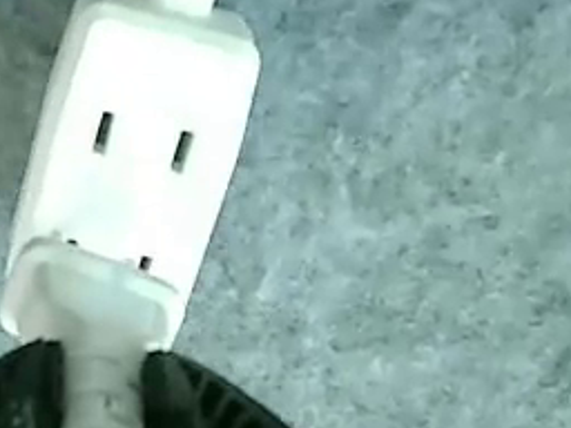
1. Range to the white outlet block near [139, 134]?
0.130 metres
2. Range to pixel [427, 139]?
0.172 metres
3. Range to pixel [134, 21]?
0.124 metres
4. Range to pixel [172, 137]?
0.131 metres
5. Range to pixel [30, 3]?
0.151 metres
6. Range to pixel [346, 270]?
0.180 metres
